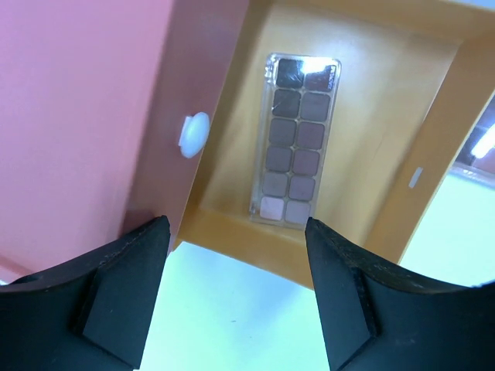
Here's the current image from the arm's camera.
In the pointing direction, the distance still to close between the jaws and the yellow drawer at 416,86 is 4.2 inches.
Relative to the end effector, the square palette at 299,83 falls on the right.
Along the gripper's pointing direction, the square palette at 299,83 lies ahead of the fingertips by 4.8 inches.
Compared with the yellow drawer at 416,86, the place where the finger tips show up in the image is lower.
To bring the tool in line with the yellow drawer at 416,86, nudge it right.
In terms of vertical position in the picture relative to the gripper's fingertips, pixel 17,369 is further down.
